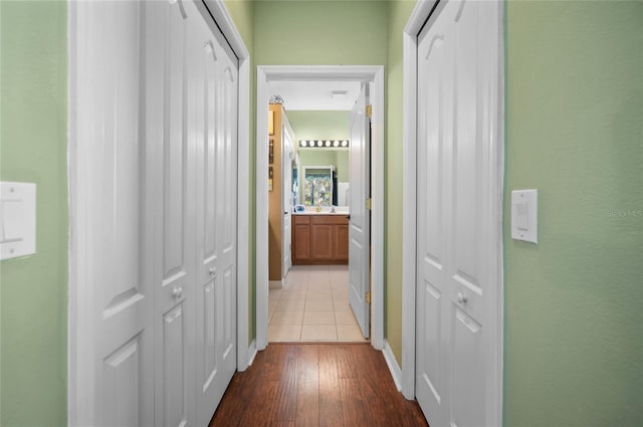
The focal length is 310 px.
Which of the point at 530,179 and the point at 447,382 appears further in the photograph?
the point at 447,382

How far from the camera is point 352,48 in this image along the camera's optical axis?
228 cm

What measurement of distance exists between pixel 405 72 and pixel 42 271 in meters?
1.77

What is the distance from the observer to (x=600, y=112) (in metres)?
0.57

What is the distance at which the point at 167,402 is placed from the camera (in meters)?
1.08

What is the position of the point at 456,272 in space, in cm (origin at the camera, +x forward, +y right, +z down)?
(121, 53, 23)

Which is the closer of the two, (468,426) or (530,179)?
(530,179)

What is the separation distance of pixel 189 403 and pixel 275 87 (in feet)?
13.9

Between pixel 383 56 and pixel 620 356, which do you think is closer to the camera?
pixel 620 356

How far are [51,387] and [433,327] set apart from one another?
138 centimetres

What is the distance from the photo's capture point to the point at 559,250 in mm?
672

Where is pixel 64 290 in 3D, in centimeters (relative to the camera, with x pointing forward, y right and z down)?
(63, -53, 16)

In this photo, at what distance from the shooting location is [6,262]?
510 millimetres

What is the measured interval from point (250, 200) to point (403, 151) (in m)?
1.07

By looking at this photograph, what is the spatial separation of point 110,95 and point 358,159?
2.28 m

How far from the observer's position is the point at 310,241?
207 inches

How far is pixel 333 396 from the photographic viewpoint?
175 cm

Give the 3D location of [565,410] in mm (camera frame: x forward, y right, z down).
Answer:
(655, 519, 420)

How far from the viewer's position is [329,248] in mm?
5242

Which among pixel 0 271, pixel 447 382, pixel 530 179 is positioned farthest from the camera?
pixel 447 382

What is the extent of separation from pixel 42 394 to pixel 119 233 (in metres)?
0.36

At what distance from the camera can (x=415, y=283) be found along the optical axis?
1.71 m

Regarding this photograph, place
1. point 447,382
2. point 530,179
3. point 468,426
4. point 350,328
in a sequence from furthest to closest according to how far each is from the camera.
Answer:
1. point 350,328
2. point 447,382
3. point 468,426
4. point 530,179
